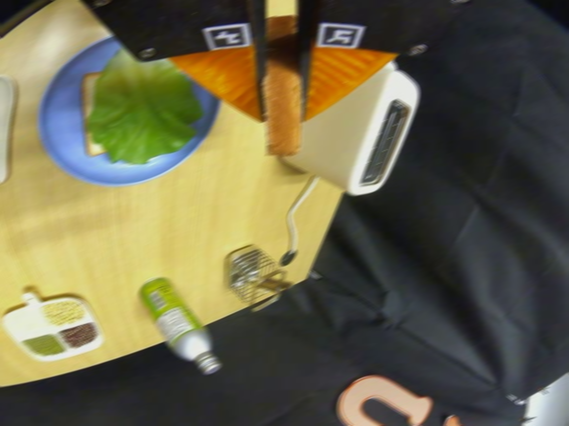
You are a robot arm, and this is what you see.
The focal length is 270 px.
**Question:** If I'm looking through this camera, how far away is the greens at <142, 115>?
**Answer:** 237 millimeters

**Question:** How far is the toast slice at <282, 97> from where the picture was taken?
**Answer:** 110 millimeters

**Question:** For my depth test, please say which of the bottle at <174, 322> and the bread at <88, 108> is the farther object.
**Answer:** The bottle

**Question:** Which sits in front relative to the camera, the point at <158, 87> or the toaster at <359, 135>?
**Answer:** The point at <158, 87>

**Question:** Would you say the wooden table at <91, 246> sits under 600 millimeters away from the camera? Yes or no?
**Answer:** Yes

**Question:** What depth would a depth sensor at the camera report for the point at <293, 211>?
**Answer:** 586 millimeters

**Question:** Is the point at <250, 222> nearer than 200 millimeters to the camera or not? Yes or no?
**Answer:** No

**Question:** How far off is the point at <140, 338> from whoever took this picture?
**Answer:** 455 millimeters

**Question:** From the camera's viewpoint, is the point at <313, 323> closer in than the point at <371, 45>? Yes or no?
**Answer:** No

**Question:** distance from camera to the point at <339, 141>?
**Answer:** 345 millimeters

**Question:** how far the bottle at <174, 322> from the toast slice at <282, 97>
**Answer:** 366 millimeters

